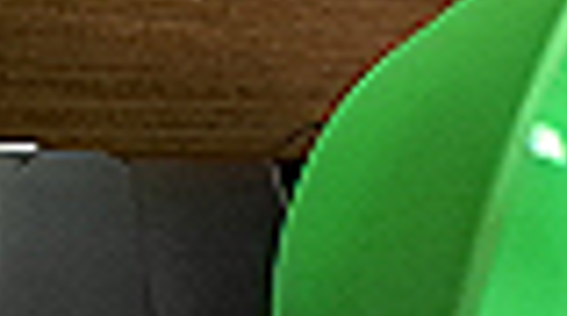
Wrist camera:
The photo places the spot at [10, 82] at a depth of 0.78 meters.
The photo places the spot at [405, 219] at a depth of 0.12 meters.
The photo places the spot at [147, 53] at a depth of 0.88 meters.
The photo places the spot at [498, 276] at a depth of 0.18 meters.
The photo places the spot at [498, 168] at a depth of 0.10 meters.
